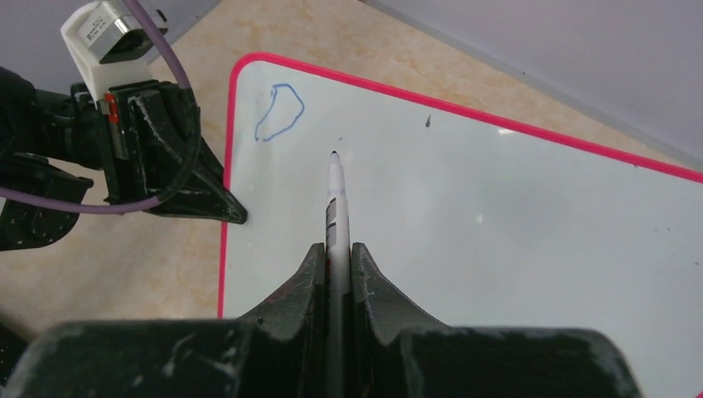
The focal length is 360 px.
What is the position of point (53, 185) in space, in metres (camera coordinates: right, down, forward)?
(-0.238, -0.013, 0.283)

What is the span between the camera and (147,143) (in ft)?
0.898

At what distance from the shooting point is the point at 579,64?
482 mm

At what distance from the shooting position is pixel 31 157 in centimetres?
27.2

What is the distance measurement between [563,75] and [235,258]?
511mm

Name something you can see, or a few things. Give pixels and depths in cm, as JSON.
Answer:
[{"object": "board", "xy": [497, 215], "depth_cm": 25.7}, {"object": "white marker", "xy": [336, 207], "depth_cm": 15.3}]

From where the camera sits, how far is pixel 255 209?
302 mm

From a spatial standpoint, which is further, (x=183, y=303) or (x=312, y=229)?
(x=183, y=303)

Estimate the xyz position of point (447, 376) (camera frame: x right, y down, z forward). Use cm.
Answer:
(0.8, 1.5, 3.0)

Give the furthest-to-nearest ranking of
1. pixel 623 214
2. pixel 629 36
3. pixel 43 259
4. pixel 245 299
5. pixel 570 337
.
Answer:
1. pixel 43 259
2. pixel 629 36
3. pixel 245 299
4. pixel 623 214
5. pixel 570 337

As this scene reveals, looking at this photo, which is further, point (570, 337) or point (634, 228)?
point (634, 228)

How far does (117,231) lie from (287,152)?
32.5cm

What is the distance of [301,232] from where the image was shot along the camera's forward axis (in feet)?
0.996

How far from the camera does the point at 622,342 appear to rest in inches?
10.79

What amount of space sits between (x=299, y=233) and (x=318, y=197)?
4.0 centimetres

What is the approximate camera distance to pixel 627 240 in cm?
24.3

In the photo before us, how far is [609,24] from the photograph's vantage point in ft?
1.363

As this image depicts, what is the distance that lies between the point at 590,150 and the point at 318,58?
1.423 ft
